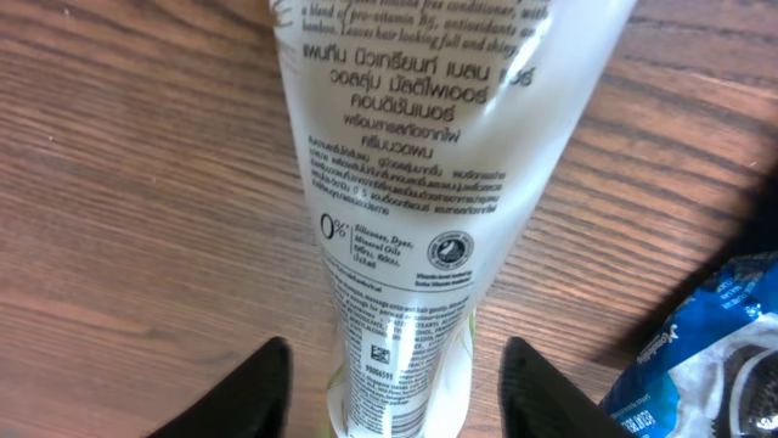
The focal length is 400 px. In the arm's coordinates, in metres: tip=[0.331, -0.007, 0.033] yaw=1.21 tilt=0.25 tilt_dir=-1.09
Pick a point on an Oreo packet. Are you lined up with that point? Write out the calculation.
Oreo packet: at (695, 389)
Spot straight below the gripper: (386, 360)
Offset right in the image ≈ 0.083 m
Offset up in the image ≈ -0.017 m
Image right, in the arm's axes = (cos(yaw), sin(yaw)) = (cos(1.21), sin(1.21)) = (0.353, 0.936)
Image up, in the arm's axes = (-sin(yaw), cos(yaw)) = (-0.936, 0.353)
Move = offset right × image right + offset up × image up = 0.083 × (0.353, 0.936) + (-0.017) × (-0.936, 0.353) = (0.045, 0.072) m
Target = tip + move = (0.331, -0.007) + (0.045, 0.072) = (0.376, 0.065) m
Length of the move = √(0.045² + 0.072²) = 0.085 m
Lined up (within 0.02 m)? 0.085 ≥ 0.02, so no
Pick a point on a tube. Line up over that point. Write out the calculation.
Tube: at (439, 86)
Spot straight below the gripper: (386, 360)
Offset right in the image ≈ 0.007 m
Offset up in the image ≈ 0.066 m
Image right, in the arm's axes = (cos(yaw), sin(yaw)) = (cos(1.21), sin(1.21)) = (0.353, 0.936)
Image up, in the arm's axes = (-sin(yaw), cos(yaw)) = (-0.936, 0.353)
Move = offset right × image right + offset up × image up = 0.007 × (0.353, 0.936) + 0.066 × (-0.936, 0.353) = (-0.059, 0.030) m
Target = tip + move = (0.331, -0.007) + (-0.059, 0.030) = (0.272, 0.023) m
Length of the move = √((-0.059)² + 0.030²) = 0.066 m
Lined up before the move (within 0.02 m)? 0.066 ≥ 0.02, so no
